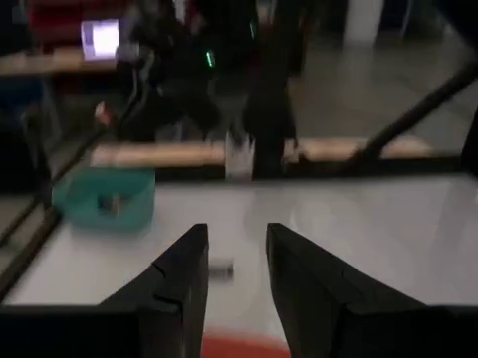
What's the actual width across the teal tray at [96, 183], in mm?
It's about 162 millimetres across.
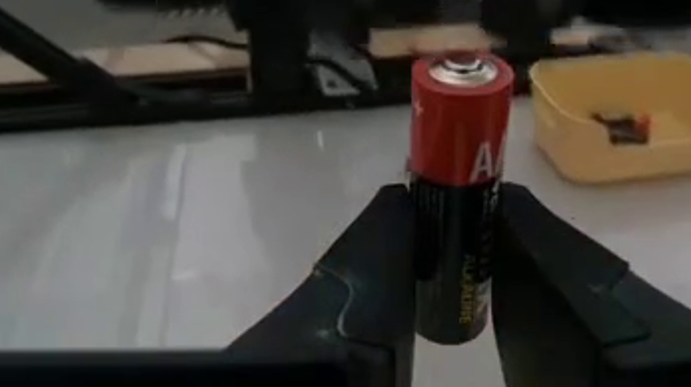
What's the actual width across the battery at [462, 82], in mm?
It's about 12 millimetres across.
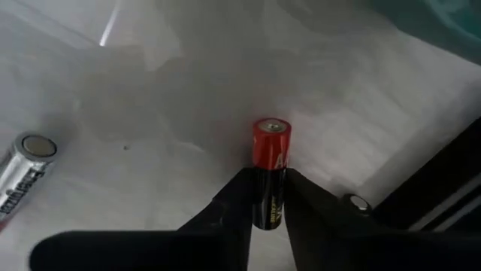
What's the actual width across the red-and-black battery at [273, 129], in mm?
It's about 12 millimetres across.
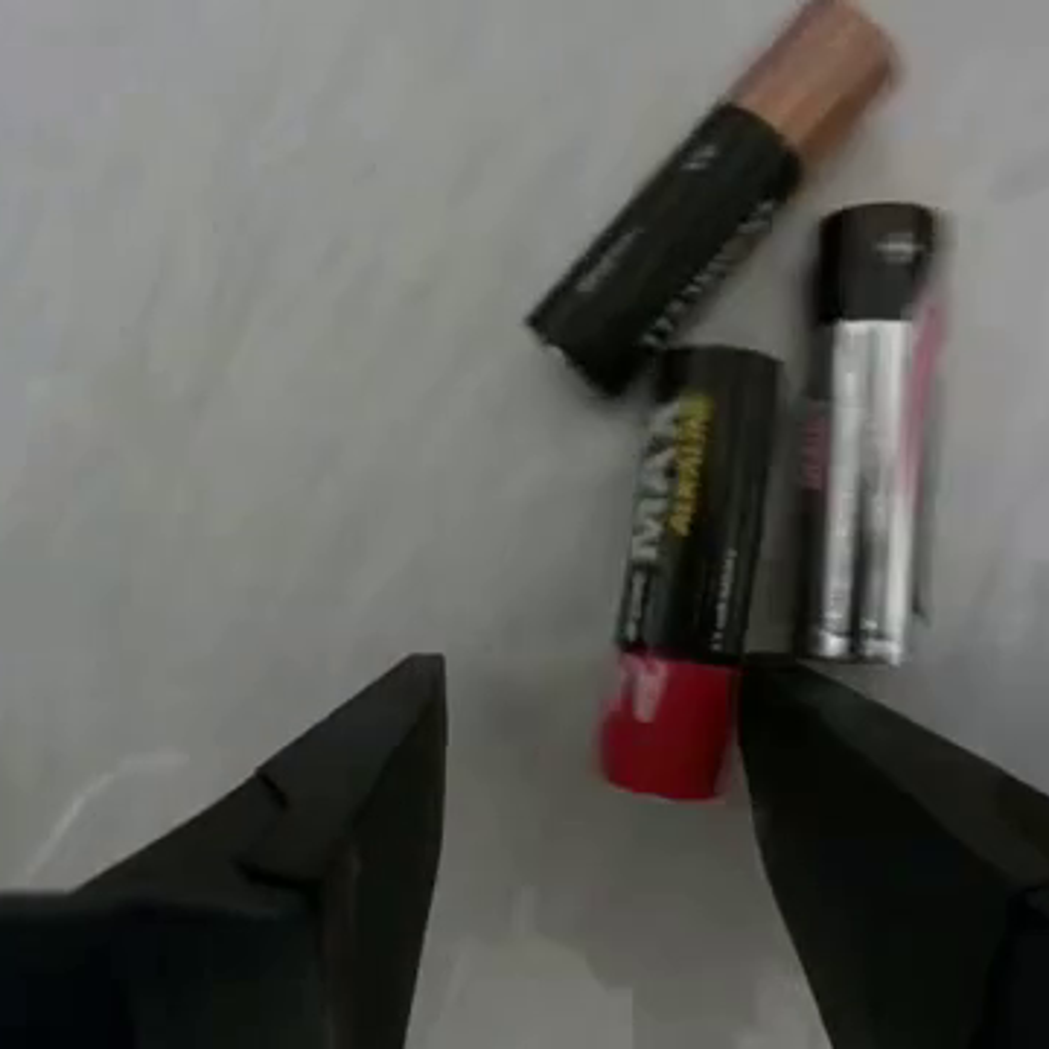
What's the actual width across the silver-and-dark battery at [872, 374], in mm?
It's about 13 millimetres across.
